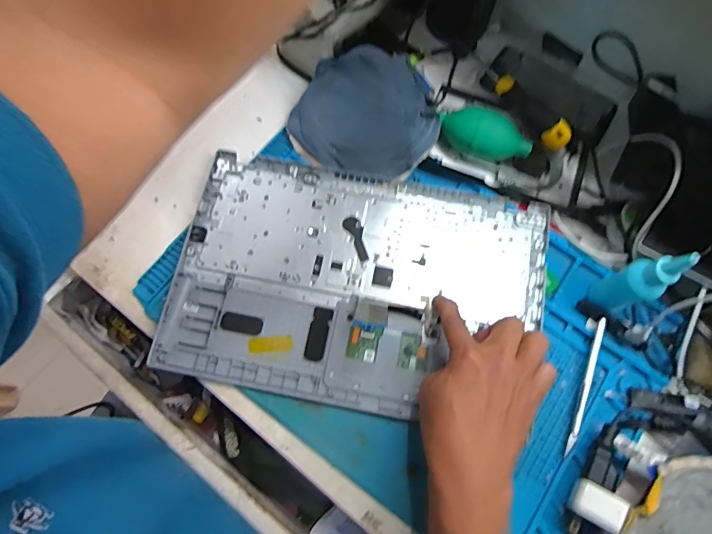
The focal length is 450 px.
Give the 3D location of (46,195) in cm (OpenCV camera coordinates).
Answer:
(-12.6, -2.9, 18.3)

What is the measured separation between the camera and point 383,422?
16.24 inches

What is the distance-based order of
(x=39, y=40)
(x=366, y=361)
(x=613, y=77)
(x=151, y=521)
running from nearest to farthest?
(x=39, y=40), (x=151, y=521), (x=366, y=361), (x=613, y=77)

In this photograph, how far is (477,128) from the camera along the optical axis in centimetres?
45.8

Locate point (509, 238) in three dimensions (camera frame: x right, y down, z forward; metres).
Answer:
(0.160, -0.030, 0.466)

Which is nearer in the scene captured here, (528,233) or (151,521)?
(151,521)

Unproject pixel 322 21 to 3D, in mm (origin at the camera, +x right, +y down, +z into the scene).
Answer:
(-34, -251, 458)

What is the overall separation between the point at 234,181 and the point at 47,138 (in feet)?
0.994

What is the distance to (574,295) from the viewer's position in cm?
45.9

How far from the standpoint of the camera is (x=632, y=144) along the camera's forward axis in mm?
473

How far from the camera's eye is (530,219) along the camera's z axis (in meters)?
0.470

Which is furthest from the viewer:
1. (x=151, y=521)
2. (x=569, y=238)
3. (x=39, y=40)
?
(x=569, y=238)

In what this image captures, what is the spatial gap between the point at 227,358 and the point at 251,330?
34 mm

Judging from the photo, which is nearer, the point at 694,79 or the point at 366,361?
the point at 366,361

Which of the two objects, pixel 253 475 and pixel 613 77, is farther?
pixel 613 77

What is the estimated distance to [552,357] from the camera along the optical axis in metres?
0.442

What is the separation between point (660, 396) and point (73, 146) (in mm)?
497

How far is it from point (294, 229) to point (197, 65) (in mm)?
262

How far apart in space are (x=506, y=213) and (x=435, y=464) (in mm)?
265

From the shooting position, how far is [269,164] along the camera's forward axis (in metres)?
0.492

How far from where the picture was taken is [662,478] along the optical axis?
36.6 centimetres

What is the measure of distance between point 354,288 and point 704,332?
0.341 metres

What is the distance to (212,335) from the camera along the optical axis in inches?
16.99
